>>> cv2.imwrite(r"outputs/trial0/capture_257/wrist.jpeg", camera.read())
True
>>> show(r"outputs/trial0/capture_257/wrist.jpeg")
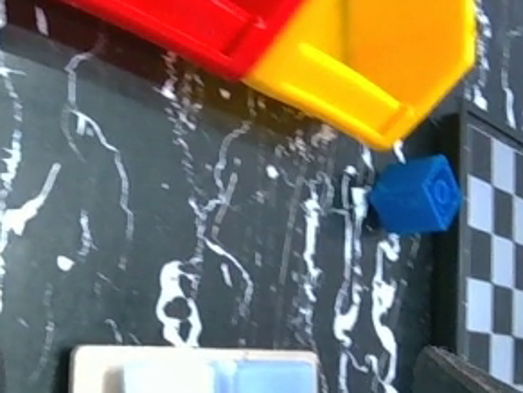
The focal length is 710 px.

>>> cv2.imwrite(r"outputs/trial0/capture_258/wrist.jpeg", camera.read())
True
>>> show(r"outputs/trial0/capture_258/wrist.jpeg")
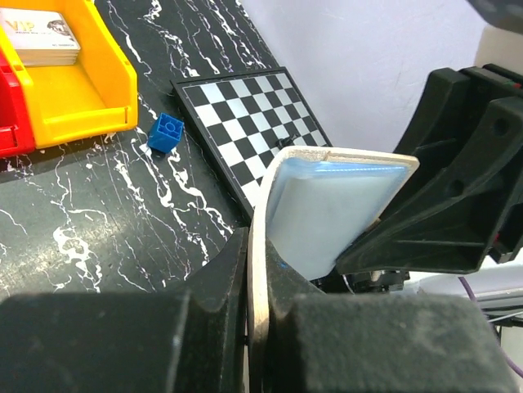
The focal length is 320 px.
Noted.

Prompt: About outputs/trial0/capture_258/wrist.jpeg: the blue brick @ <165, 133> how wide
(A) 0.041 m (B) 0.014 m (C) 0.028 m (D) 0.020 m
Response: A

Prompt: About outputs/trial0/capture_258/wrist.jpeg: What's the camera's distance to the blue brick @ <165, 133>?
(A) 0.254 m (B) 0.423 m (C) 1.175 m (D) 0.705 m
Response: B

